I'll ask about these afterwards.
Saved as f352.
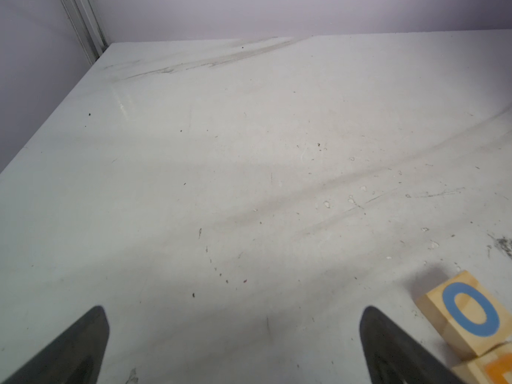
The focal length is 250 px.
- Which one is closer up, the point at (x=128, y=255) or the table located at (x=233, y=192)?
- the point at (x=128, y=255)
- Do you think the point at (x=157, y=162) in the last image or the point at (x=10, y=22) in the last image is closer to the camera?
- the point at (x=157, y=162) in the last image
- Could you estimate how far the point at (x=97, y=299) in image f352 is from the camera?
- 15.5 centimeters
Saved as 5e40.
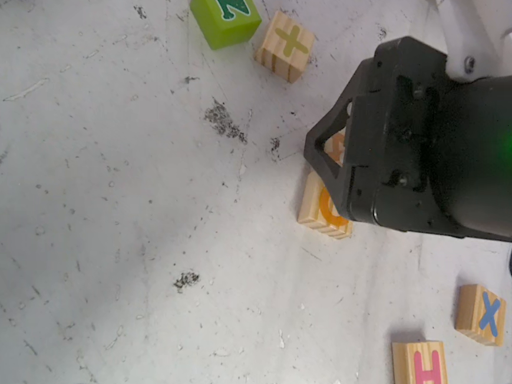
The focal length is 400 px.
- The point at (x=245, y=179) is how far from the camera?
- 22.7 centimeters
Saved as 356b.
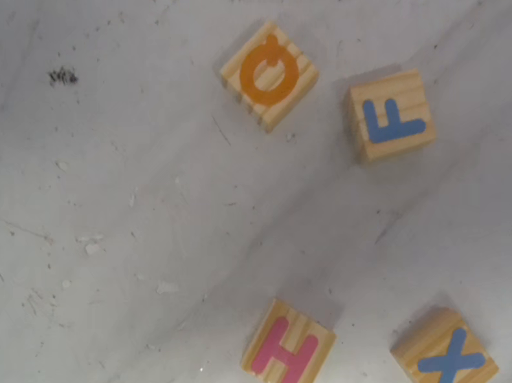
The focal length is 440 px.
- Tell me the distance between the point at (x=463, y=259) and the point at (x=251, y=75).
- 11.8 centimeters
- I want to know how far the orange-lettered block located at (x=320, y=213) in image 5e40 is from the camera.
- 22.3 centimeters
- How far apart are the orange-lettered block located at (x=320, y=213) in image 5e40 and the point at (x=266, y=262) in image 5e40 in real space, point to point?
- 3.9 centimeters
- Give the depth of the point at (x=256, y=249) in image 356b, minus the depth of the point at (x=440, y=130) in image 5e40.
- 4.8 centimeters
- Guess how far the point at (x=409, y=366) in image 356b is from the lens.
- 16.9 centimeters
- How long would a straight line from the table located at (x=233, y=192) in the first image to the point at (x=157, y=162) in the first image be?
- 8.0 centimeters
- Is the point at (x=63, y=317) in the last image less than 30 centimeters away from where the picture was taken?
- yes
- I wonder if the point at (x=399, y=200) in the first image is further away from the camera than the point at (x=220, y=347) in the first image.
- yes
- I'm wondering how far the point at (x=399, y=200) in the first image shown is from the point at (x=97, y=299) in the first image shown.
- 21.9 centimeters
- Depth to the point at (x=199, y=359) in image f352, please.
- 13.8 centimeters
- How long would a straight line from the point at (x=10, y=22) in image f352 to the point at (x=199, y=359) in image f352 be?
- 38.8 centimeters
